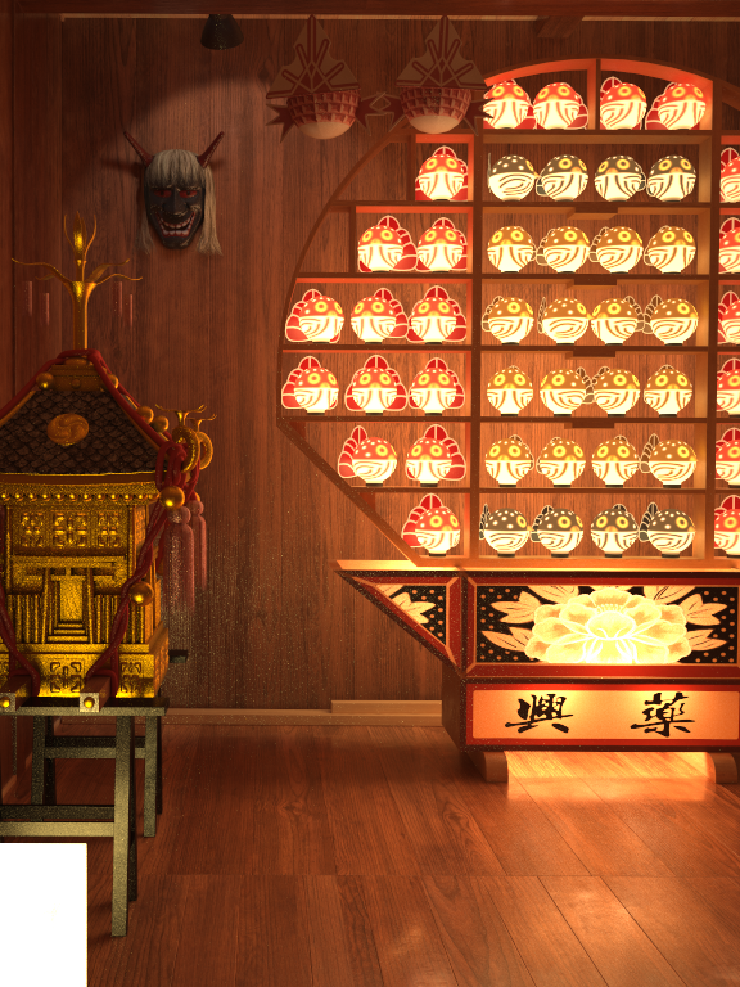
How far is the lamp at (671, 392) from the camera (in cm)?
355.6
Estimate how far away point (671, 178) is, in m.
3.46
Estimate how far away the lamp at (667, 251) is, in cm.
354.0
